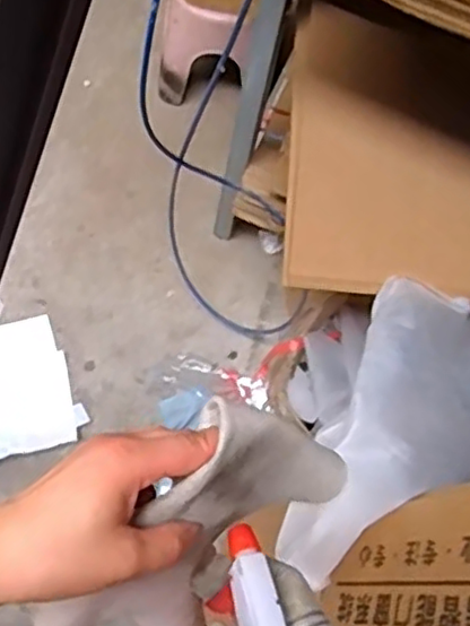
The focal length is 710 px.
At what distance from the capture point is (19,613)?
49.01 inches

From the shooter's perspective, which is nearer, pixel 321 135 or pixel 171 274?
pixel 321 135

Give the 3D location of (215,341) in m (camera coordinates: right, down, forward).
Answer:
(-0.043, 0.062, 1.527)

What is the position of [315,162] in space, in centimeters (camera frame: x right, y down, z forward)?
(12.8, -24.0, 113.4)

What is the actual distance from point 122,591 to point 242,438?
130mm

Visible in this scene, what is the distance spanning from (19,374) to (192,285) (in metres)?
0.414

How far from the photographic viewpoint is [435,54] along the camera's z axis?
104.8 cm

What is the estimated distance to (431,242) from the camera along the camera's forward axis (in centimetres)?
110.8

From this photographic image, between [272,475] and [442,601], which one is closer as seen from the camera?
[272,475]

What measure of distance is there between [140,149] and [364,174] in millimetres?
714

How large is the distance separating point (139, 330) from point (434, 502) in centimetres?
81.7

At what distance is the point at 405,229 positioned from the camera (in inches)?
44.09

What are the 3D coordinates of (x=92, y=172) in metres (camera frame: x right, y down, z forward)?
(-0.339, -0.333, 1.666)

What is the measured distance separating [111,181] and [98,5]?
0.537 m

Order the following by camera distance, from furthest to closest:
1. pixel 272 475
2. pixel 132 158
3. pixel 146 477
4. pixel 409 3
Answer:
pixel 132 158 → pixel 409 3 → pixel 272 475 → pixel 146 477

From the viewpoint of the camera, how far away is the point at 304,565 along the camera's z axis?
89.4 centimetres

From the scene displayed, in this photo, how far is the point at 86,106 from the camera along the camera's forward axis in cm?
171.8

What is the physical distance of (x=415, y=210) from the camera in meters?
1.114

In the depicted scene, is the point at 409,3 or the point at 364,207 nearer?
the point at 409,3

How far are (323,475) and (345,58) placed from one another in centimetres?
84.4

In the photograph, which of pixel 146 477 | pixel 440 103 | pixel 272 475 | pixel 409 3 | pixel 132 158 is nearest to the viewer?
pixel 146 477

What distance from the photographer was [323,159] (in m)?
1.132

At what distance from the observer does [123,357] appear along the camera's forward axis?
1.500 meters
